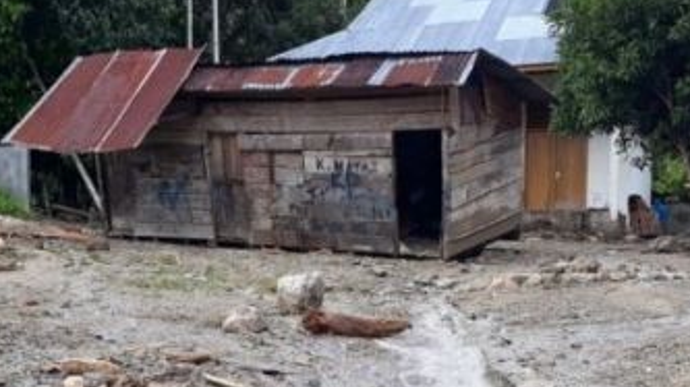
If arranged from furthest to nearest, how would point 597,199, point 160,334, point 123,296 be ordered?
point 597,199, point 123,296, point 160,334

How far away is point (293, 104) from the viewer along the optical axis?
15.3 m

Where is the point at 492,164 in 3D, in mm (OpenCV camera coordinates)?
(2057, -402, 15722)

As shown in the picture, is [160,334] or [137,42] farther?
[137,42]

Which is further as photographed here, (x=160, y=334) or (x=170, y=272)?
(x=170, y=272)

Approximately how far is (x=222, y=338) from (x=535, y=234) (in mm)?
14250

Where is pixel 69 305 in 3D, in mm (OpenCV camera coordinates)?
(-2332, 946, 9139)

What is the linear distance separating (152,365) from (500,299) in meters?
5.07

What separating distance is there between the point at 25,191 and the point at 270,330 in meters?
10.2

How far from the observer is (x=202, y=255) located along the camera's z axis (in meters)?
14.6

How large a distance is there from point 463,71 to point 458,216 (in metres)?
1.99

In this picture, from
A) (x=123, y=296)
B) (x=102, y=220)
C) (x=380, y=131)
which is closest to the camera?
(x=123, y=296)

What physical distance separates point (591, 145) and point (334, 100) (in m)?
8.27

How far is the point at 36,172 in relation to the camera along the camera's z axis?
2002 cm

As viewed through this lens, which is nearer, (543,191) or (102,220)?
(102,220)

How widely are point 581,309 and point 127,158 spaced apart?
8916mm

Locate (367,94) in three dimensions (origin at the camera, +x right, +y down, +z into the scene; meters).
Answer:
(0.29, -1.31, 14.70)

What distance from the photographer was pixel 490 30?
23.1m

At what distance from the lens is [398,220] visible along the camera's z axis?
15.7m

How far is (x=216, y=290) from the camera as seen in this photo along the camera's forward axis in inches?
426

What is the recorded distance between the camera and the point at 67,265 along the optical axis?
1202 centimetres

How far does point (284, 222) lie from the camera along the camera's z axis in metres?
15.5

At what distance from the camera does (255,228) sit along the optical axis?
51.8 feet
